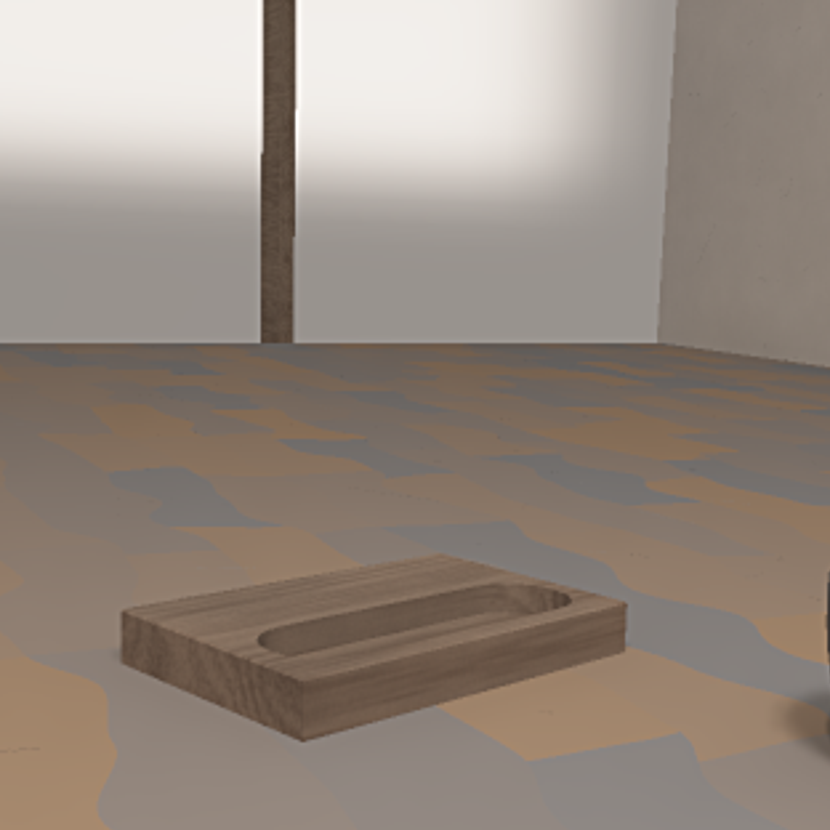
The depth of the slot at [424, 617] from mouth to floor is 0.7 cm.
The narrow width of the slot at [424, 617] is 2.6 cm.
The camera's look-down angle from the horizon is 7°.
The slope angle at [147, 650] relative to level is 90°.
